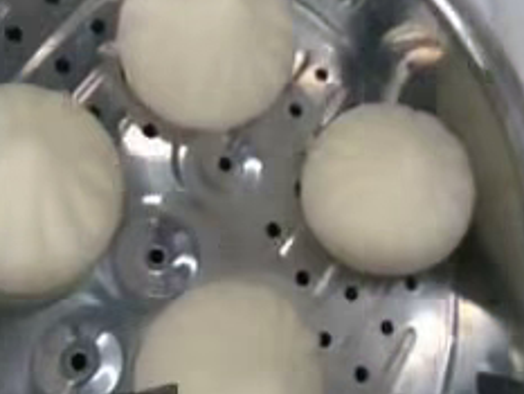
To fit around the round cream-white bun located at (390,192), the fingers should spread 2.8 inches.
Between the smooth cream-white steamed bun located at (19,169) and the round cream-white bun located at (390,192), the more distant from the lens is the round cream-white bun.
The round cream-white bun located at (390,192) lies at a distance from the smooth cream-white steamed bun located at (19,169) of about 5.7 inches.
